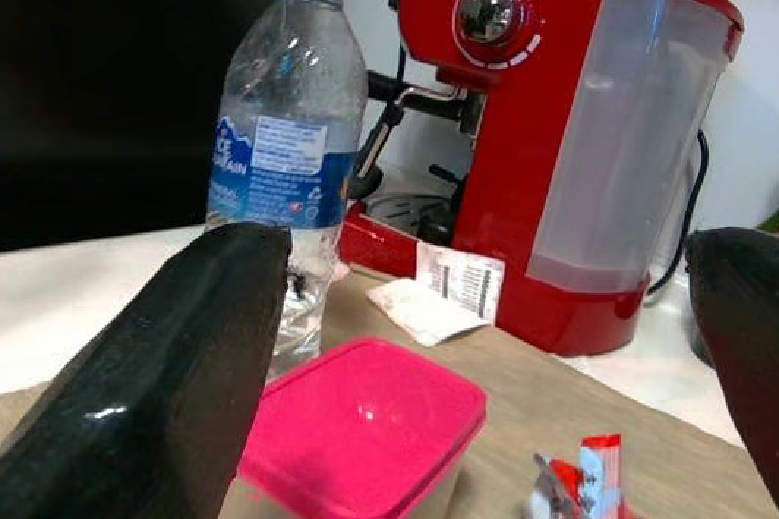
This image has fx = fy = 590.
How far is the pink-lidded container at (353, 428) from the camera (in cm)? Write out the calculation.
Physical size ~ 6.3 cm
Opposite edges: (278, 378), (435, 483)
Size in pixels = sqrt((435 - 278)**2 + (483 - 378)**2) = 189 px
Depth = focal length * physical size / size in pixels = 590 * 6.3 / 189 = 19.7 cm
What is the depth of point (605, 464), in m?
0.211
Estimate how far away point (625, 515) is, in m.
0.201
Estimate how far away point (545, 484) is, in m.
0.223
